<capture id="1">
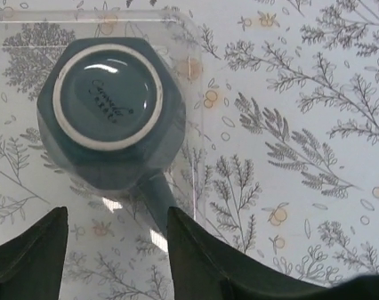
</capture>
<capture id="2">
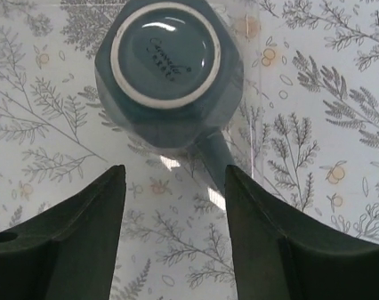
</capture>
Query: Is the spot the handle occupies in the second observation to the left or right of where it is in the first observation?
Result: Right
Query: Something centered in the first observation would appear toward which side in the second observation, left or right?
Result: Right
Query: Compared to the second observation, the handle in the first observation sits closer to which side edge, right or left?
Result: Left
